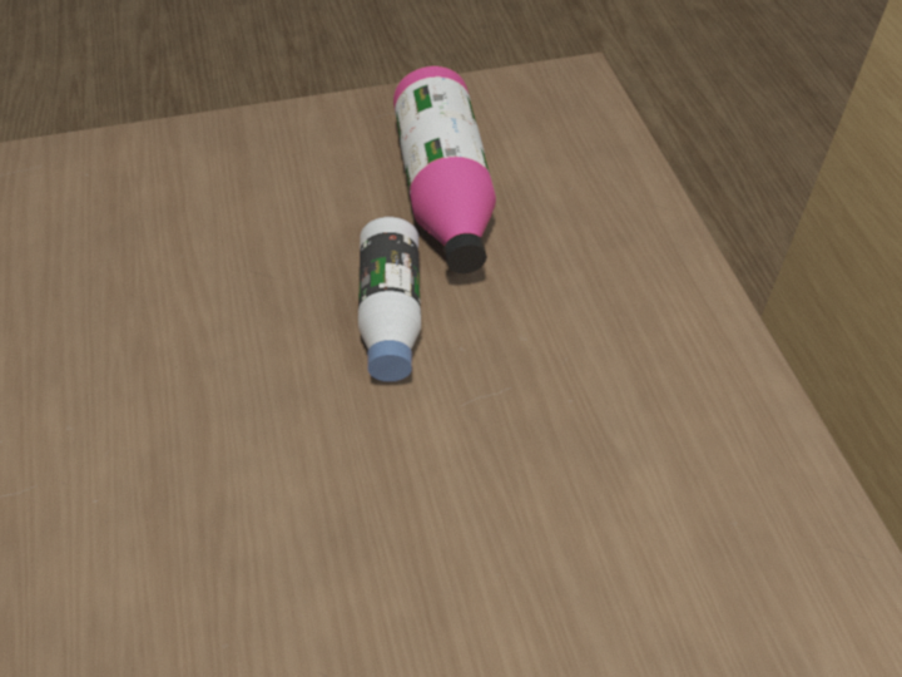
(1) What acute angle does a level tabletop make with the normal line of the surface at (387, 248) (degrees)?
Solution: 90°
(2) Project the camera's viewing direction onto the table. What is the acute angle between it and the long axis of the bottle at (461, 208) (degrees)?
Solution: 9°
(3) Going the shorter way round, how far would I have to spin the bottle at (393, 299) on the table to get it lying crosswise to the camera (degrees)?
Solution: 88°
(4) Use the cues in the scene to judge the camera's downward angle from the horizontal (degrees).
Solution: 51°
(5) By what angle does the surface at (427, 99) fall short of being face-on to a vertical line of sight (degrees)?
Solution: 14°
